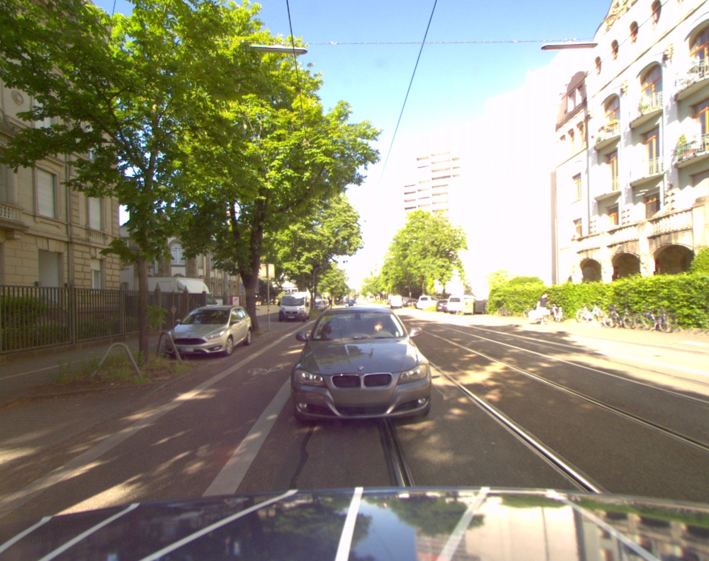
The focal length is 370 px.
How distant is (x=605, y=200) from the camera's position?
24917 millimetres

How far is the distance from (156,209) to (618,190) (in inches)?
1050

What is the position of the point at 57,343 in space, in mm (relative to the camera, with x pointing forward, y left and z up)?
(11132, 8771, -1881)

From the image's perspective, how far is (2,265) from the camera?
52.4ft

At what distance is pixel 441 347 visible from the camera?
39.3 feet

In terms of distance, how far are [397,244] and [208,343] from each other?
5076 centimetres

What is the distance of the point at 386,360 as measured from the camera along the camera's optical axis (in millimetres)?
4747

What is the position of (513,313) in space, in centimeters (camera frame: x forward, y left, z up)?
(2598, -1125, -238)

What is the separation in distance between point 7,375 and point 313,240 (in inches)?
1106

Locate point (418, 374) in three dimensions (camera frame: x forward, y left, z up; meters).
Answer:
(4.44, -0.79, -1.14)

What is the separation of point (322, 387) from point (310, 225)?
33.9 m

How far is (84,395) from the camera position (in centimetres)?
670

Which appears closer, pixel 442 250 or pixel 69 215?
pixel 69 215

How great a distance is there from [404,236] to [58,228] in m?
45.4

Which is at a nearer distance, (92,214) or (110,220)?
(92,214)

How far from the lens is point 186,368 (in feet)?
30.2

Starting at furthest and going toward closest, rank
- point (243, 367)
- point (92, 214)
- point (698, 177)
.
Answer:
point (92, 214)
point (698, 177)
point (243, 367)

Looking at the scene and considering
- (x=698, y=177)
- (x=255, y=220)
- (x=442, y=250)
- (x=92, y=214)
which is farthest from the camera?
(x=442, y=250)

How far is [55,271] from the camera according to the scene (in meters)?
19.3

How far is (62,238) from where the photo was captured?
19.0 meters

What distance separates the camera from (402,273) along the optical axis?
231ft

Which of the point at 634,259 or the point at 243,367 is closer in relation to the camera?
the point at 243,367

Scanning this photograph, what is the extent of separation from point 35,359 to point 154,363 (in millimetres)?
3938
